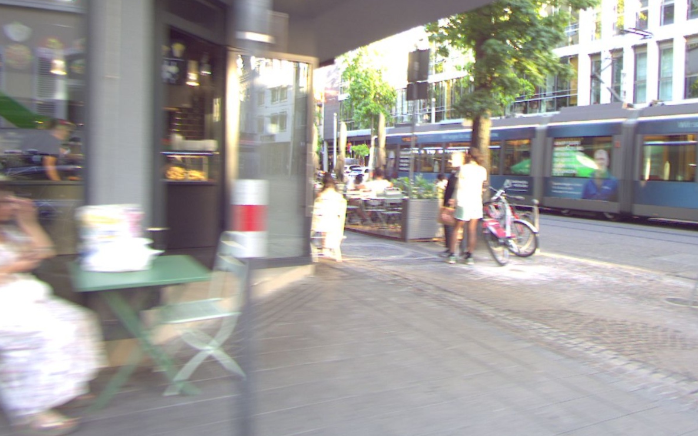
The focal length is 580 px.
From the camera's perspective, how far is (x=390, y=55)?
141 ft

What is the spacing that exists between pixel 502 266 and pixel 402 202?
3.41 metres

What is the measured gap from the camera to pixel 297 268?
678 centimetres

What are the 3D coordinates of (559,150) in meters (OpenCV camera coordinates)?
(6.93, -2.12, 18.54)

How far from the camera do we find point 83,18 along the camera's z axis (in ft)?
12.0

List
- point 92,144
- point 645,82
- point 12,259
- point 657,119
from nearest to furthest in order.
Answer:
point 12,259, point 92,144, point 657,119, point 645,82

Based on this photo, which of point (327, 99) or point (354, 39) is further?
point (327, 99)

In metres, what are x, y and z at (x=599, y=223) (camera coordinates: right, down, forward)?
(6.76, 0.13, 15.33)

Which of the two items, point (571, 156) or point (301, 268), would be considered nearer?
point (301, 268)

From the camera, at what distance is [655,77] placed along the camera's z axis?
26968 millimetres

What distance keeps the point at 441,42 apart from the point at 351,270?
4.59m

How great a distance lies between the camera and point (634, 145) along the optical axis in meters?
16.2

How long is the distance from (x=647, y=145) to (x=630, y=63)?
14473 mm

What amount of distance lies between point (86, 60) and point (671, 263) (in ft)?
30.1

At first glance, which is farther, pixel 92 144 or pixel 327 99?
pixel 327 99

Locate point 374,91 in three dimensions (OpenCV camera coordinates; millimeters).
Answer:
(2067, -9530, 44785)

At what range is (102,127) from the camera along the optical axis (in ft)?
12.6

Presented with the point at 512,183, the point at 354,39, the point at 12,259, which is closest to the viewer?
the point at 12,259

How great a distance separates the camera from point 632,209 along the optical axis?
16.4 metres

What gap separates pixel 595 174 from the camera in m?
17.3

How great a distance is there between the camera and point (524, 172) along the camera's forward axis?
1993 centimetres

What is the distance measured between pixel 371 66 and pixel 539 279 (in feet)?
120

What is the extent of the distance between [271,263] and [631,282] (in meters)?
4.60
